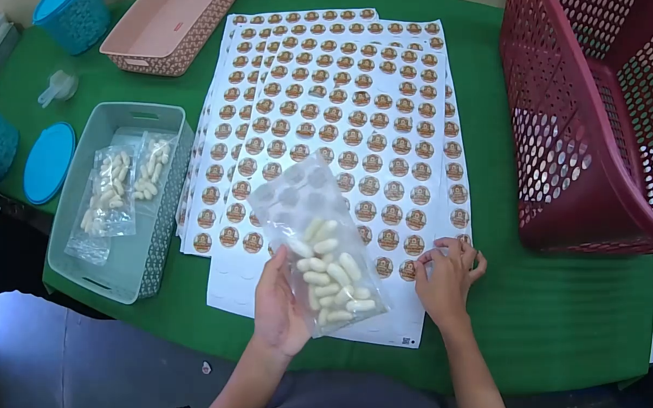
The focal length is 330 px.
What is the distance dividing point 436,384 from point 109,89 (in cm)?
86.1

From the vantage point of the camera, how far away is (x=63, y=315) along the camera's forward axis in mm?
1147

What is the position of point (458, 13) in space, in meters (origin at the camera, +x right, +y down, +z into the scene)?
(0.278, -0.403, 0.579)

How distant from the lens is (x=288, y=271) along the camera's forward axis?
33.7cm

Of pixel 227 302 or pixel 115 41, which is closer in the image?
pixel 227 302

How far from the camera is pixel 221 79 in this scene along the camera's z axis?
1.899 feet

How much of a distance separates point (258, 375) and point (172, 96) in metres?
0.530

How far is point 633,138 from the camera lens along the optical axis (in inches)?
18.16

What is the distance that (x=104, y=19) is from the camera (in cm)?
67.0

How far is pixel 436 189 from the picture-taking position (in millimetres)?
491

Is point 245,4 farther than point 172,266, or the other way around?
point 245,4

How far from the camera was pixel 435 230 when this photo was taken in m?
0.475

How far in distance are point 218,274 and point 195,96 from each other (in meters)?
0.334

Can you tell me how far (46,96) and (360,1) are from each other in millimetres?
778

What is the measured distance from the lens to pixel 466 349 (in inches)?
13.63

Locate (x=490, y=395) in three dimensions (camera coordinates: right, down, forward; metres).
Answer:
(0.195, 0.238, 0.321)

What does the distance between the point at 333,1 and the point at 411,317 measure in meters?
0.636

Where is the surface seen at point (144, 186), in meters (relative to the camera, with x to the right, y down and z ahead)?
(-0.313, -0.026, 0.510)

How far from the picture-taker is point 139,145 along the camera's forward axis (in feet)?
1.746

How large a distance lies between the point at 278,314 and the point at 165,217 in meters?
0.279
